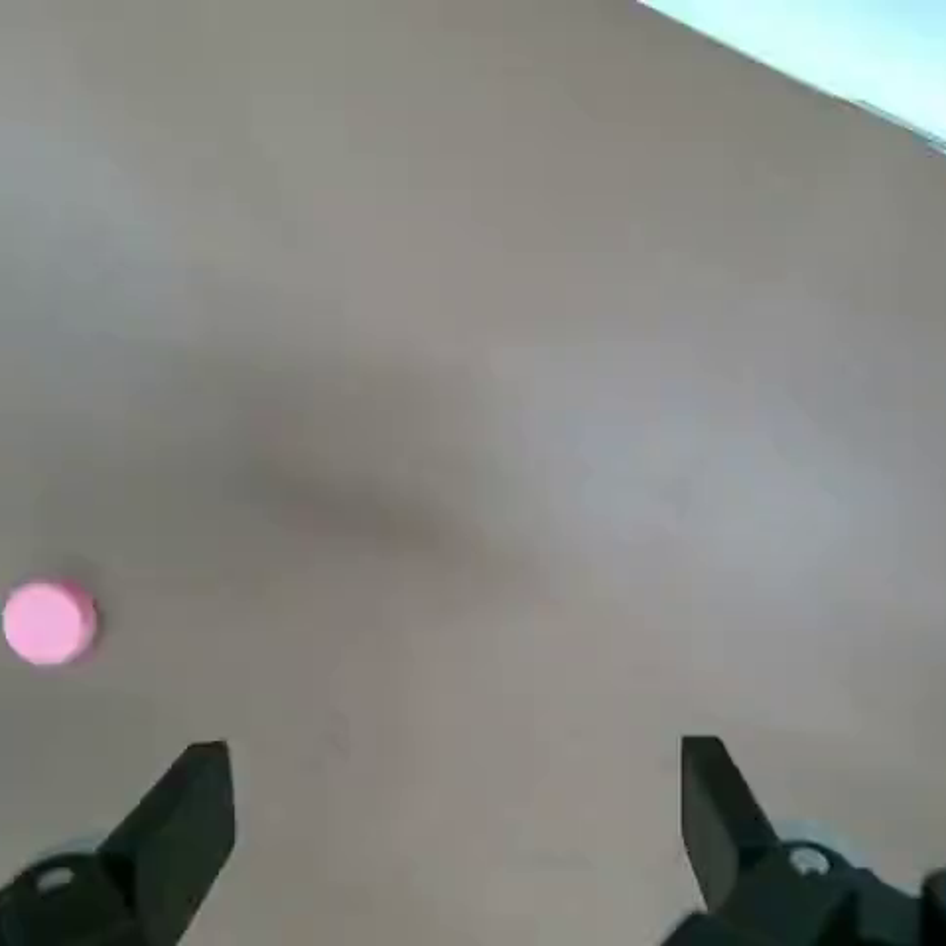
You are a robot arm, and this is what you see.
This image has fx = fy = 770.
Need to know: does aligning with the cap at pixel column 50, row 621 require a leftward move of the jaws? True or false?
True
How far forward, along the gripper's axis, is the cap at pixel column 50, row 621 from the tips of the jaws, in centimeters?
21.3
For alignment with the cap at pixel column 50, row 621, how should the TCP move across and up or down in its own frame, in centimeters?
left: 21.6 and down: 4.2
